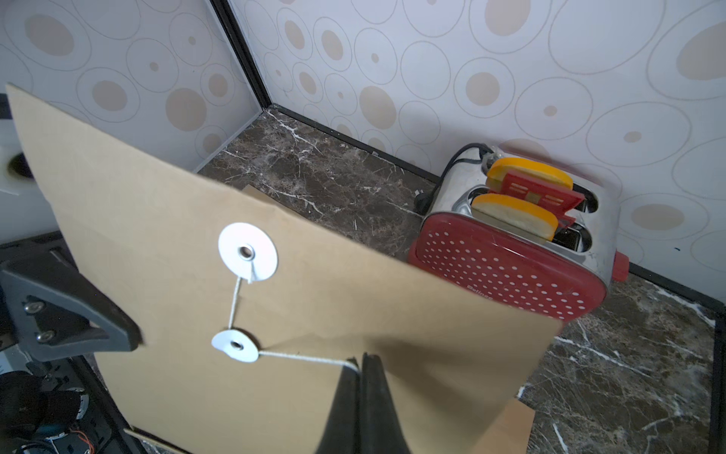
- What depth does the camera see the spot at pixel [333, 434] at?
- 61 millimeters.
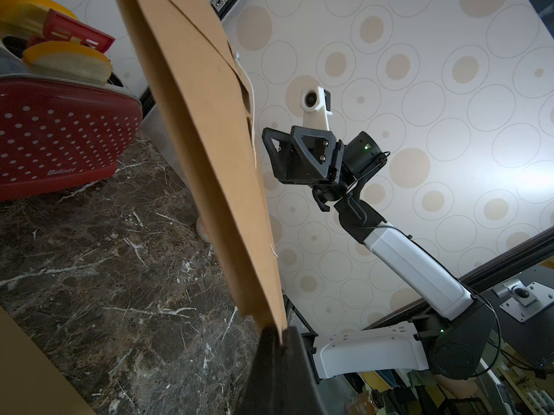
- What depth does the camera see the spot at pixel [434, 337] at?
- 383 millimeters.
